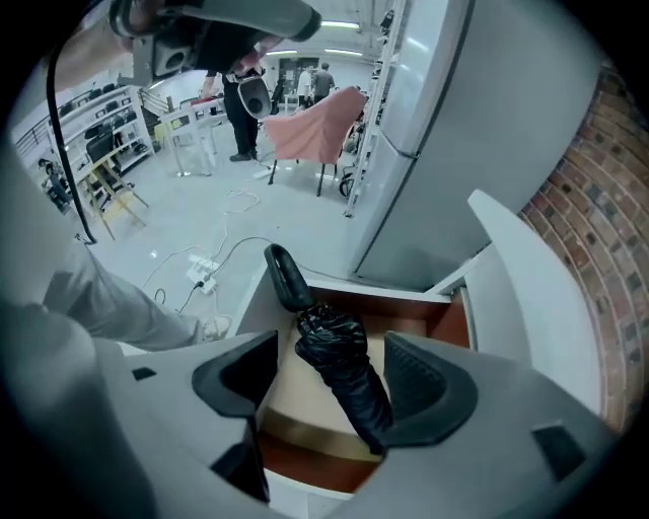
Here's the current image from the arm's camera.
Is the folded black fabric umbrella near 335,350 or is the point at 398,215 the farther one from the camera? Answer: Of the folded black fabric umbrella near 335,350 and the point at 398,215, the more remote from the camera is the point at 398,215.
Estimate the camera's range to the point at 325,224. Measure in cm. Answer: The point at 325,224 appears at a camera distance of 112.7 cm.
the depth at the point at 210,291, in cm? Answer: The point at 210,291 is at a depth of 75.5 cm.
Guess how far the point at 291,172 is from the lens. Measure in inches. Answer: The distance between the lens and the point at 291,172 is 58.3 in.
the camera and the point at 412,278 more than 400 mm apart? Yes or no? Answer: Yes
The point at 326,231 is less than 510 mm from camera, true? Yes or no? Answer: No
